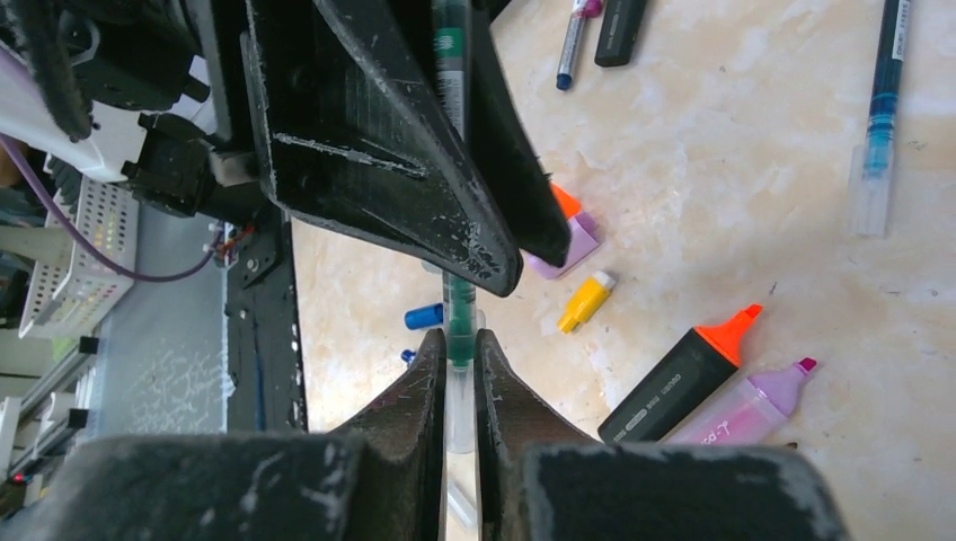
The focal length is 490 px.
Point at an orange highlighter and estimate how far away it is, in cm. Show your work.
Position in the image: (698, 365)
Edges: (665, 356), (706, 397)
Span in the image = √((706 - 665)² + (397 - 356)²) = 58 px
True span ≈ 2.6 cm
Depth = focal length × true span / span in the image = 490 × 2.6 / 58 = 22.0 cm
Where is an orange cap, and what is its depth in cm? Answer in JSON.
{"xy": [722, 335], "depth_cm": 22.7}
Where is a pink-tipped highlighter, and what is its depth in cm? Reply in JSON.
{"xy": [754, 406], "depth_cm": 21.1}
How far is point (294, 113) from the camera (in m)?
0.138
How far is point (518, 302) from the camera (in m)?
0.318
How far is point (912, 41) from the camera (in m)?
0.221
